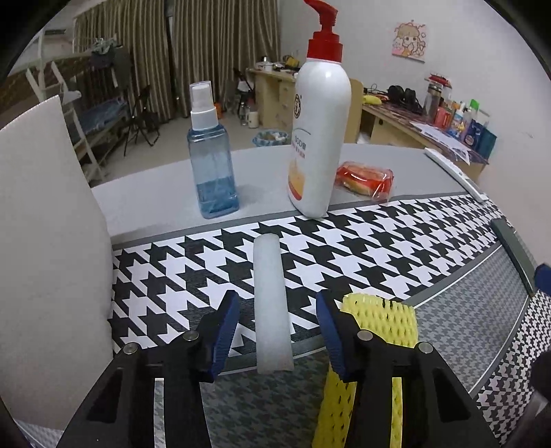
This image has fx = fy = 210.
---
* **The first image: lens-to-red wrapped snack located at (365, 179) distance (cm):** 23
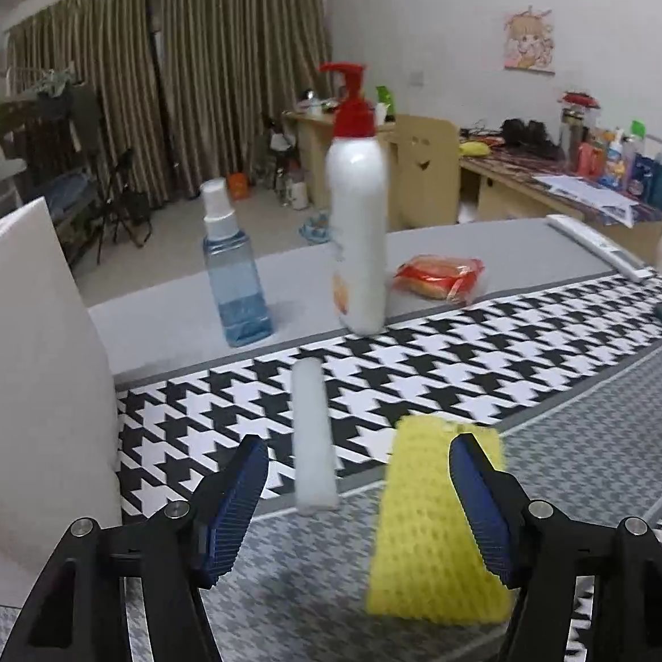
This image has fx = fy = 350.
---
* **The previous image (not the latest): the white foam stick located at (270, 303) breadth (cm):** 2
